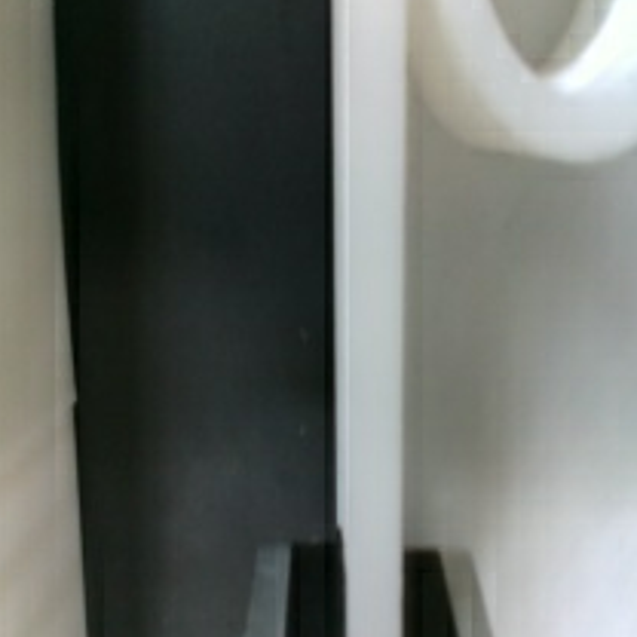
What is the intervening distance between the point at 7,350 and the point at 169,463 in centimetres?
3.5

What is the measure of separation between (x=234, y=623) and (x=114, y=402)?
40 millimetres

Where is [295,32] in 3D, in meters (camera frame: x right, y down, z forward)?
(-0.005, -0.033, 0.100)

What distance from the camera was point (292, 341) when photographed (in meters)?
0.107

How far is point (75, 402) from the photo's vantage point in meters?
0.114

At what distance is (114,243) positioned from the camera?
0.109m

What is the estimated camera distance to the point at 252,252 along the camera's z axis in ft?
0.347

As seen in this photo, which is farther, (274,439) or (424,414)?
(274,439)

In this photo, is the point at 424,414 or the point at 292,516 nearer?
the point at 424,414

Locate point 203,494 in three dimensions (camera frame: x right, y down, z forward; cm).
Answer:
(-2.7, 2.3, 11.3)

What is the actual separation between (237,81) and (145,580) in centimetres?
6.9

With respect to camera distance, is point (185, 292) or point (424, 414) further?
point (185, 292)

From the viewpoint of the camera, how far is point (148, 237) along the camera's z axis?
4.25 inches

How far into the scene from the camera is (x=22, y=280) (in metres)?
0.097

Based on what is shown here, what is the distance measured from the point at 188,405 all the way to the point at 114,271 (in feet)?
0.077

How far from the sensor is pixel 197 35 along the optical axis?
0.335 feet

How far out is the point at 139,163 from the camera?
10.7 centimetres

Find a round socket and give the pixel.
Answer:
(549, 78)
